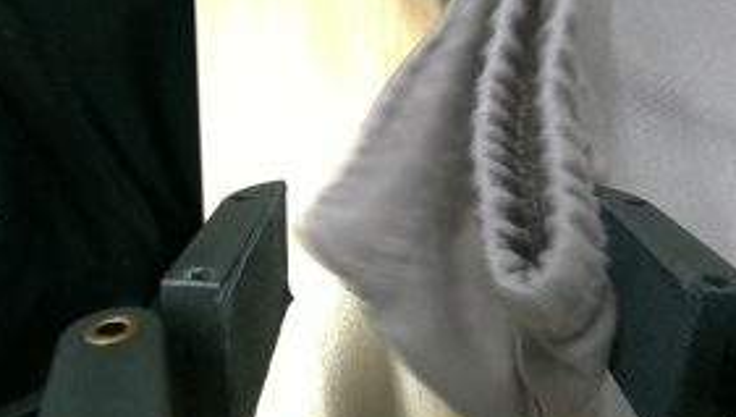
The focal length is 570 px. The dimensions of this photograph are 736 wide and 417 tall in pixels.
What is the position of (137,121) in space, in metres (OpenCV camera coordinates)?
(-0.115, -0.043, 0.283)

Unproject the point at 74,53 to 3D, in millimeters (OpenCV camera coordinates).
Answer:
(-146, -77, 280)

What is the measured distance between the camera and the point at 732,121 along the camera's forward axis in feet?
0.486

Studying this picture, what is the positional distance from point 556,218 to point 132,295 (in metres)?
0.236

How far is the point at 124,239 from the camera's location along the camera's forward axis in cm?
27.2

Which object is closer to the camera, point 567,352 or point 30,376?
point 567,352

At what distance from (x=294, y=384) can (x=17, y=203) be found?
16.8cm

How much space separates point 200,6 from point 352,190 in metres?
0.120

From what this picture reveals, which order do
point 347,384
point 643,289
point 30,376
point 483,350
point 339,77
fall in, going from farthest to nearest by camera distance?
point 30,376
point 339,77
point 347,384
point 483,350
point 643,289

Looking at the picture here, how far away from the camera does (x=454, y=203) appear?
97 mm

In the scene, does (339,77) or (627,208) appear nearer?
(627,208)

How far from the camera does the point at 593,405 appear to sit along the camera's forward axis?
10.3 cm

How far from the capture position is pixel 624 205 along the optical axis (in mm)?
89

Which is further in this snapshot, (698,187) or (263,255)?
(698,187)

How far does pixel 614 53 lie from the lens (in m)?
0.159

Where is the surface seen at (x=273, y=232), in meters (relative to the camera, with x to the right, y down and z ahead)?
(-0.015, 0.004, 0.090)

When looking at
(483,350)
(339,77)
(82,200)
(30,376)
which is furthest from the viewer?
(82,200)

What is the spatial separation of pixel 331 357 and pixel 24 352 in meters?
0.165

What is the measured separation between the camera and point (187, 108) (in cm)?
29.2

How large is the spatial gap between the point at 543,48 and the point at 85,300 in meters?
0.236

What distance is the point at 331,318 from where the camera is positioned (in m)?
0.141

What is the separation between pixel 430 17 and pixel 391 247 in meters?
0.102

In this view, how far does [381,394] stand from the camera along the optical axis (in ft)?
0.435
